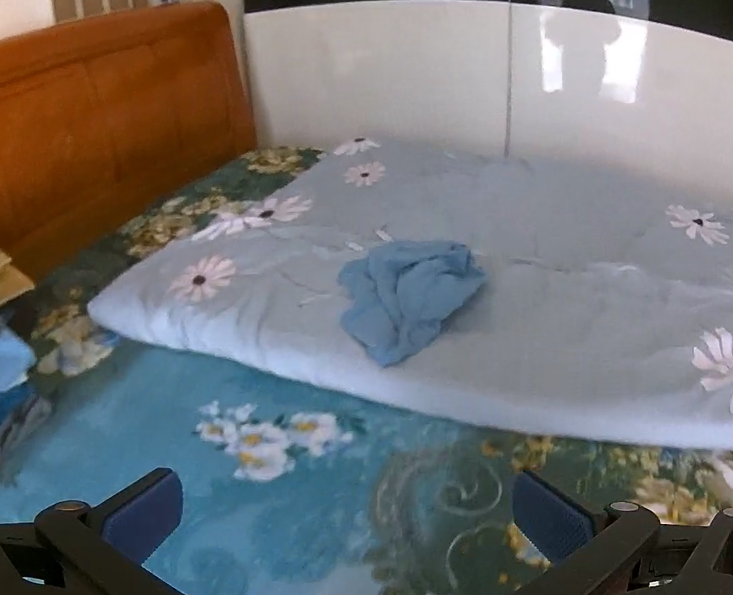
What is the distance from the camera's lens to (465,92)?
5.476 feet

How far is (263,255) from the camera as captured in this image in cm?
96.7

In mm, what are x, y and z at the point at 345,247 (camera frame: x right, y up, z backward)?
(-40, 95, -977)

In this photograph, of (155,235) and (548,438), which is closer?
(548,438)

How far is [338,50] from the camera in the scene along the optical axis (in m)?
1.77

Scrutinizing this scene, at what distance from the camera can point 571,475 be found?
553 mm

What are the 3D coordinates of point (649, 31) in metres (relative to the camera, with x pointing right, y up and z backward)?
(0.882, 0.858, -1.281)

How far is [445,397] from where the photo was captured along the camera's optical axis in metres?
0.65

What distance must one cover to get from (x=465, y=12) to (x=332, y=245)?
108.2 centimetres

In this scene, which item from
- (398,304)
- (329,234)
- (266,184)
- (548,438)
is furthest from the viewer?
(266,184)

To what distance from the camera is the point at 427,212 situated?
108.7 cm

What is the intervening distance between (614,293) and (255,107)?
1.70m

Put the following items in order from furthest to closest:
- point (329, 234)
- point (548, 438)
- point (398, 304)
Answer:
1. point (329, 234)
2. point (398, 304)
3. point (548, 438)

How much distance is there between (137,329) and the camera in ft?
2.79

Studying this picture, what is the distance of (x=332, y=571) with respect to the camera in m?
0.49

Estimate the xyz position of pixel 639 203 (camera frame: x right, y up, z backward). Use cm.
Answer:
(64.0, 23.5, -108.1)

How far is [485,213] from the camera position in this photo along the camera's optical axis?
1.06 metres

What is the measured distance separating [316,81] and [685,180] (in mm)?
1386

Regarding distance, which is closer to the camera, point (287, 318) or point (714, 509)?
point (714, 509)

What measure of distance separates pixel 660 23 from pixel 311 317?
1.42m

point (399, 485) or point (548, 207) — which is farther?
point (548, 207)

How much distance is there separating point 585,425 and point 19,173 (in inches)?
50.44

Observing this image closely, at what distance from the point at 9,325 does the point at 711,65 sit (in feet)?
6.58
